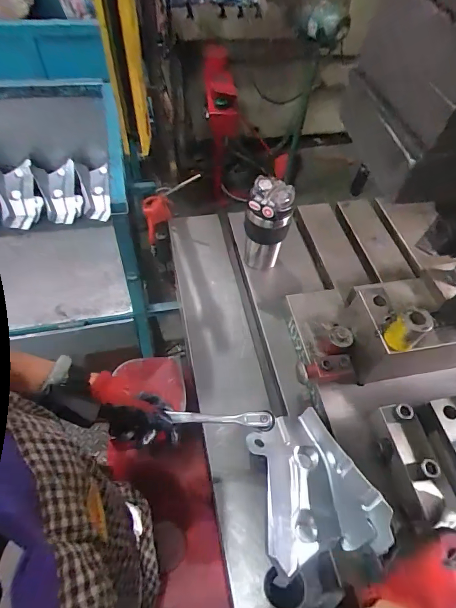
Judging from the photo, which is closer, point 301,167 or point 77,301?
point 77,301

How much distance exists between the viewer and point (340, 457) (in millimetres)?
498

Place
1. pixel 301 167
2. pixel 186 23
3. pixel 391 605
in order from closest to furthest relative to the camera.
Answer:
pixel 391 605 < pixel 186 23 < pixel 301 167

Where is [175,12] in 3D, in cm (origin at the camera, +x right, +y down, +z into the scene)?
(-20.0, -110.6, 138.5)

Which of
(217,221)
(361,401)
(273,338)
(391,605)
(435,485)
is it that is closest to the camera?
(391,605)

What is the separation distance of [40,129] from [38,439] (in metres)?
1.135

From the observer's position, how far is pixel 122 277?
1.102 metres

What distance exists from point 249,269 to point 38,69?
112.0 centimetres

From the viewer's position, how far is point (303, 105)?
1.811 metres

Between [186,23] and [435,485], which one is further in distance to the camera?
[186,23]

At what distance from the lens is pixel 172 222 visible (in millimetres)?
785

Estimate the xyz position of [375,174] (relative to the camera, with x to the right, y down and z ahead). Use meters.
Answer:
(0.780, -0.681, 1.928)

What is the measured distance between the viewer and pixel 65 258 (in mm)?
1125

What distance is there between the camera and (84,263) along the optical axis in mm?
1122

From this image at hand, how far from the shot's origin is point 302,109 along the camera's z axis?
1.836m

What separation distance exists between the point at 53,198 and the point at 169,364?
84.8 cm

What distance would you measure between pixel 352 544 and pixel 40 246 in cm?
110.8

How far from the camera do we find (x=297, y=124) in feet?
6.565

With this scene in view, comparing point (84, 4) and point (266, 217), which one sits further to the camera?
point (84, 4)

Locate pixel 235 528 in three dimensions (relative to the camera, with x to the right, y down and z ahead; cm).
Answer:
(1.0, 30.8, 50.2)

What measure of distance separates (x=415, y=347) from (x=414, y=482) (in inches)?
6.75

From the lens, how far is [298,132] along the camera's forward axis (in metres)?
2.131

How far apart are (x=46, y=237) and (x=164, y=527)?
3.119 feet
